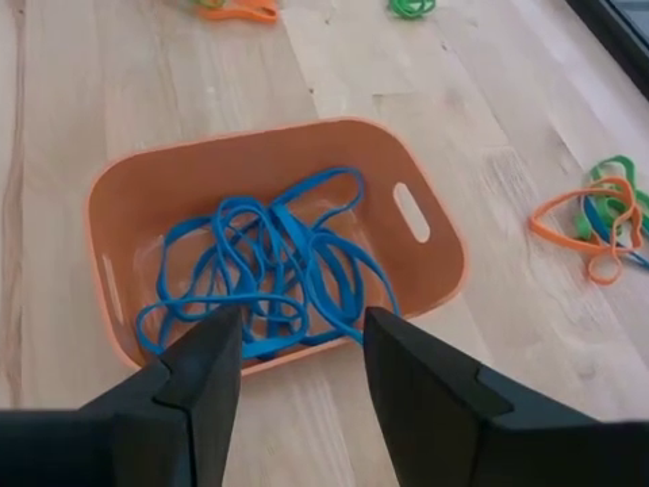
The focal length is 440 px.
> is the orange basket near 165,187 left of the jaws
Yep.
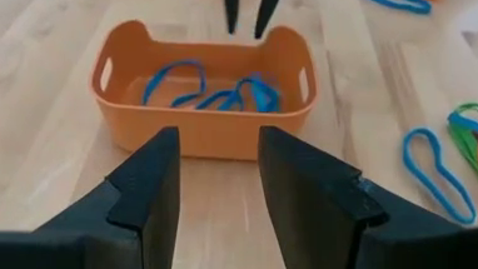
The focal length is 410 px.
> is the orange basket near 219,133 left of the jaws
Nope.
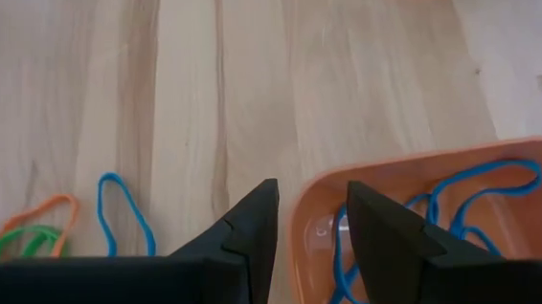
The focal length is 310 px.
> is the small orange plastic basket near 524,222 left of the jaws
Nope.
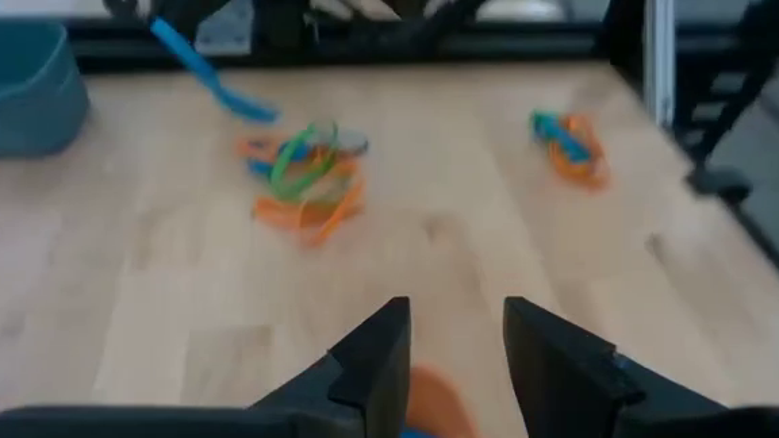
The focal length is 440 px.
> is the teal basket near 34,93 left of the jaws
Yep.
